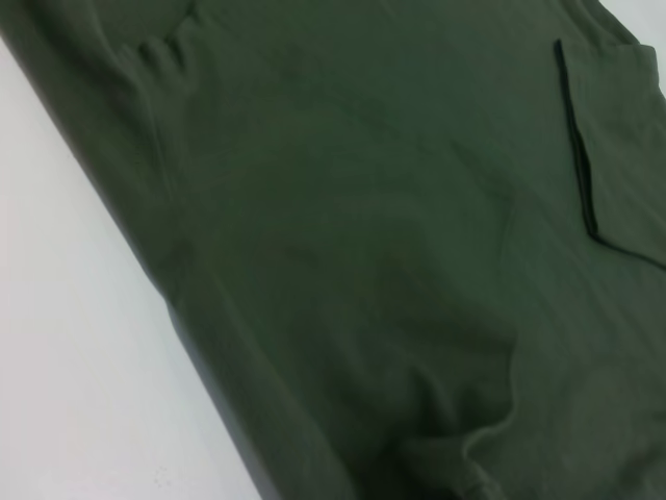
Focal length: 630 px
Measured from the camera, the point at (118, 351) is 20 centimetres away.
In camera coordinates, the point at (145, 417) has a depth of 19 centimetres.
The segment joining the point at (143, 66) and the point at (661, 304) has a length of 31 centimetres.
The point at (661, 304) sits 37 centimetres from the camera.
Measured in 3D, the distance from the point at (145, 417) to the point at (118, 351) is 2 centimetres.
